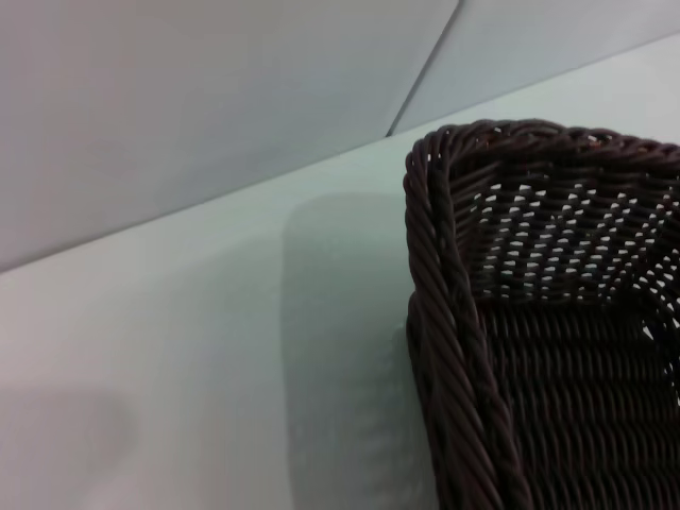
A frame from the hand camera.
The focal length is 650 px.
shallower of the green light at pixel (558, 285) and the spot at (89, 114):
not in view
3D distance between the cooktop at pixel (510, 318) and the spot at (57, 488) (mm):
not in this picture
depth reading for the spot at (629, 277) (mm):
363
